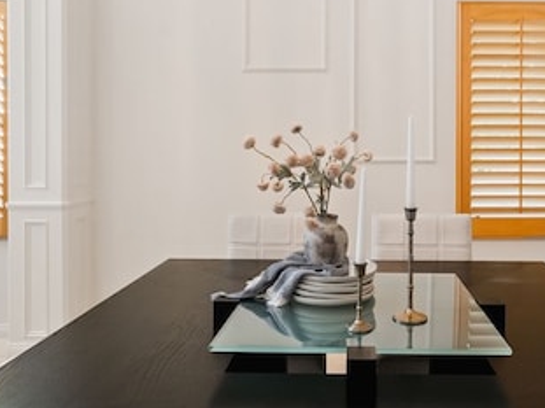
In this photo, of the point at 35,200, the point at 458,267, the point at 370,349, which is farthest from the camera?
the point at 35,200

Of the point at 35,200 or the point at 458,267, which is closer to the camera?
the point at 458,267

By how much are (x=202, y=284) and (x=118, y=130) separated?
1.97 meters

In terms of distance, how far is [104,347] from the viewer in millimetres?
1667

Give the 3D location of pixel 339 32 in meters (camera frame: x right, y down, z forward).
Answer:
(0.38, -0.98, 3.89)

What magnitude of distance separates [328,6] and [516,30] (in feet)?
3.52

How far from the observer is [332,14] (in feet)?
12.7

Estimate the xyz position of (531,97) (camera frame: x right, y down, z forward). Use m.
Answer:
(1.46, -0.60, 3.74)

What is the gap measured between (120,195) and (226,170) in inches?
24.6

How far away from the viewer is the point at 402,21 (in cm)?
384

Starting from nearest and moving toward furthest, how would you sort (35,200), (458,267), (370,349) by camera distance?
(370,349) < (458,267) < (35,200)

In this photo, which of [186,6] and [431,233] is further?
[186,6]

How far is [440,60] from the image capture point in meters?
3.82

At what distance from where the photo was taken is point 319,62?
3.91m

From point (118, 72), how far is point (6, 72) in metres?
0.72

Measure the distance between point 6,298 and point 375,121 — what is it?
248cm

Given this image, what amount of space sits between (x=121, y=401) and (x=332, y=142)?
110 inches

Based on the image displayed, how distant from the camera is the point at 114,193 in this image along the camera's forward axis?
4.12m

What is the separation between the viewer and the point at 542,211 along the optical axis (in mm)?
3805

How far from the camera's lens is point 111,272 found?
4170 millimetres

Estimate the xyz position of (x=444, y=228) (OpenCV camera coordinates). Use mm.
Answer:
(726, 104, 2870)

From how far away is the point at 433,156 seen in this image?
3.86 meters

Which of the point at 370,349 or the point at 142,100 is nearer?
the point at 370,349
